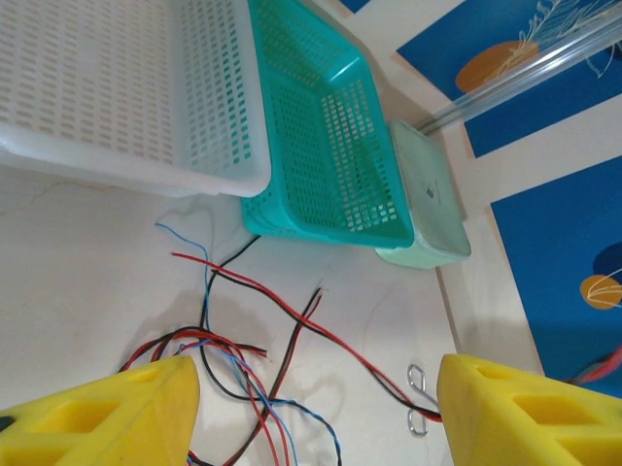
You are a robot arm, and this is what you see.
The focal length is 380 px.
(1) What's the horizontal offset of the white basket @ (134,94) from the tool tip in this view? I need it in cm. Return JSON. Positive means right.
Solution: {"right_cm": -19.3}
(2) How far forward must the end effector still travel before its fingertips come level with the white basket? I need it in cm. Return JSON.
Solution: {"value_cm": 35.7}
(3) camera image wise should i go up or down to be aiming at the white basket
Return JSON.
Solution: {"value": "up"}
